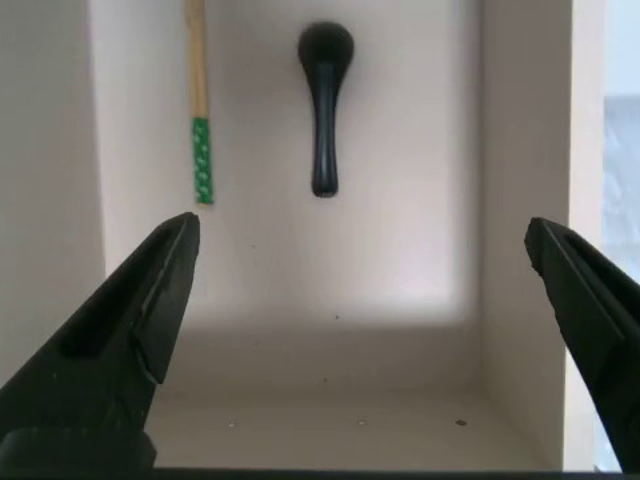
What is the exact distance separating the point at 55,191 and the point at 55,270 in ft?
0.185

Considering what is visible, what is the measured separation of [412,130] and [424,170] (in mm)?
35

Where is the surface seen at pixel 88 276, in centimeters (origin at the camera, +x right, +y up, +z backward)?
(-18.4, -2.9, -35.3)

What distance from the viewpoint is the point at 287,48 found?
14.04 inches

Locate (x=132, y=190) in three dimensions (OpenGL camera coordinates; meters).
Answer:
(-0.159, 0.043, -0.375)

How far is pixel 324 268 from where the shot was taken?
38.2cm

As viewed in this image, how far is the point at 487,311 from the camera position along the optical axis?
364mm

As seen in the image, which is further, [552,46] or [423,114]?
[423,114]

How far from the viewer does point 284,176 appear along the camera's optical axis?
0.372 metres

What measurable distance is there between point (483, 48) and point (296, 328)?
0.930 ft

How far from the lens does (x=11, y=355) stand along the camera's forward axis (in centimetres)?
27.1

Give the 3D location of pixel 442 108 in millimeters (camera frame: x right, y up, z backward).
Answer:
(102, 110, -361)

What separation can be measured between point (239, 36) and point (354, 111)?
11.1 centimetres

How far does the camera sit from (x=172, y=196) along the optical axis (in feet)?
1.231

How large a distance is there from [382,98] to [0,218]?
282mm

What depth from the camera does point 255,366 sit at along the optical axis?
0.393 meters

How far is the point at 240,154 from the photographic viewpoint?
37.0cm

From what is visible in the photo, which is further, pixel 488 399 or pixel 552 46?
pixel 488 399

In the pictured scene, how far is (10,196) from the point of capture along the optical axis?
0.900 ft

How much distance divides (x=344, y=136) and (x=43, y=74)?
0.223 meters
